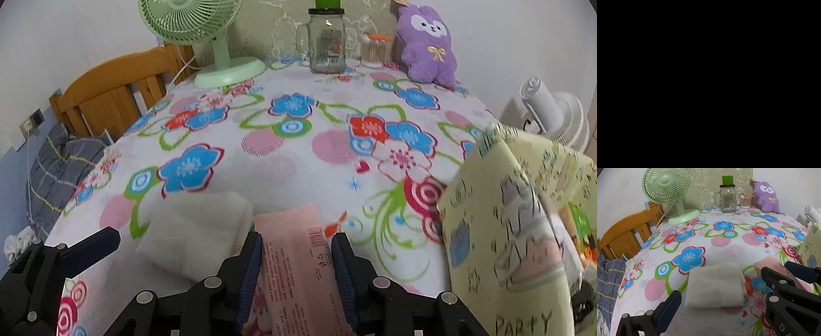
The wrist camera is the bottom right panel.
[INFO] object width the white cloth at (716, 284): 89 mm.
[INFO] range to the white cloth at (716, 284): 146 mm.
